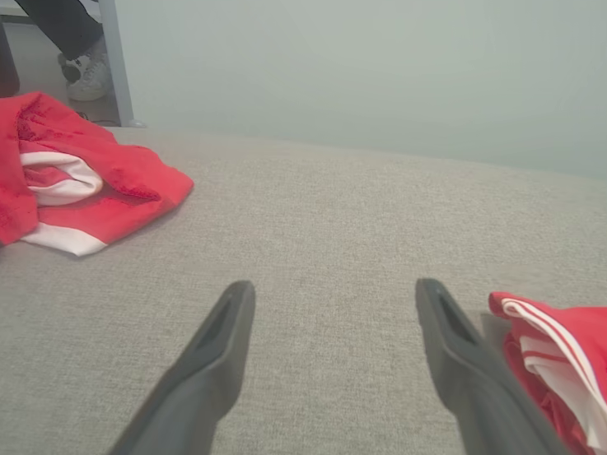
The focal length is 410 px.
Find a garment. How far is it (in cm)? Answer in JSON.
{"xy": [3, 173], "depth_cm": 26.0}
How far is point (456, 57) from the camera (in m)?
0.679
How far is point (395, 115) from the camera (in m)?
0.746
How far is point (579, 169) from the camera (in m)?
0.796
